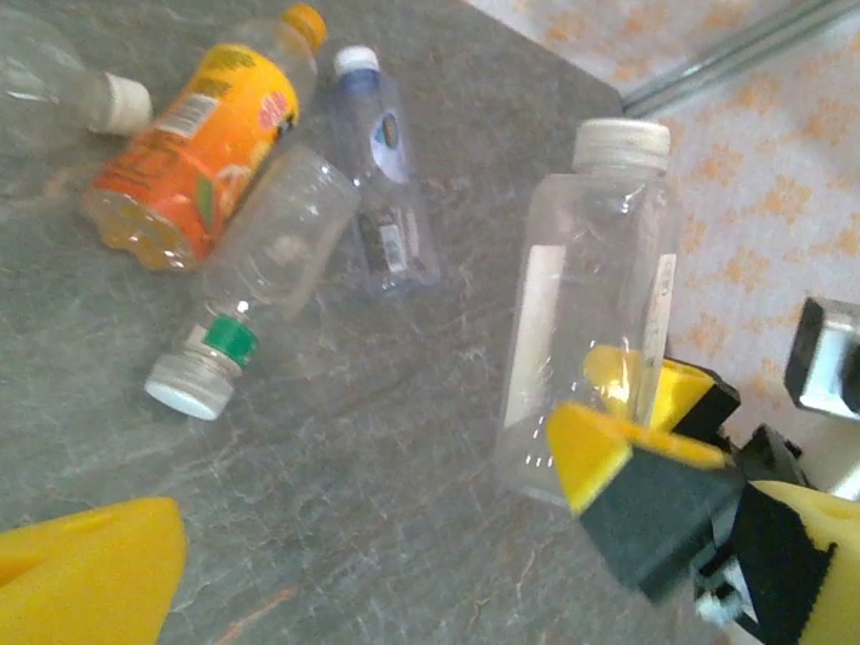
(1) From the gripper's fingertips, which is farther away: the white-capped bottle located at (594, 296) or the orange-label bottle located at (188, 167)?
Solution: The orange-label bottle.
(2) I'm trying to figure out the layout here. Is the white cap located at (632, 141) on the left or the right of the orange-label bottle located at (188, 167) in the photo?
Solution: Right.
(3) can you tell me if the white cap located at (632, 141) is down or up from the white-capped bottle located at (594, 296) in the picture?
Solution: Up.
